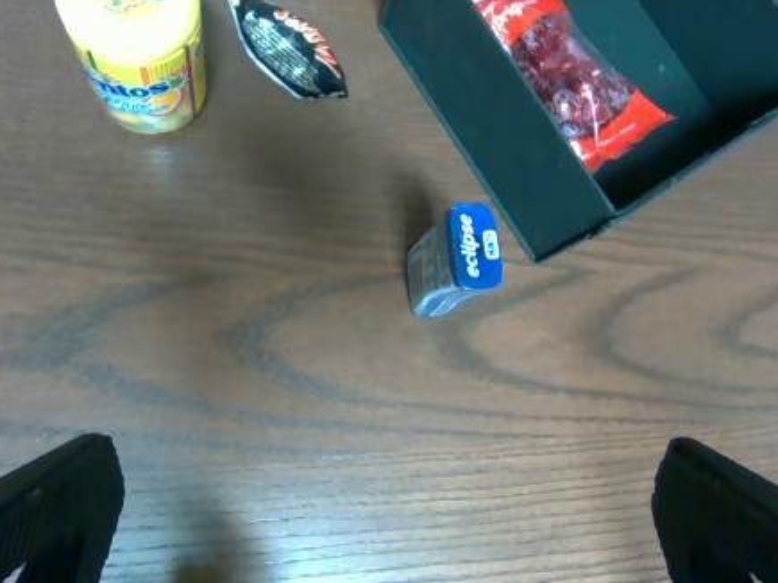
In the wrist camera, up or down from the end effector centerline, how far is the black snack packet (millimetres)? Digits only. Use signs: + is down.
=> -38
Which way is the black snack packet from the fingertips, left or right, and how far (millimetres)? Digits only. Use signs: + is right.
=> -56
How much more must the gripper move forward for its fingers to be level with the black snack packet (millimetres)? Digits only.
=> 278
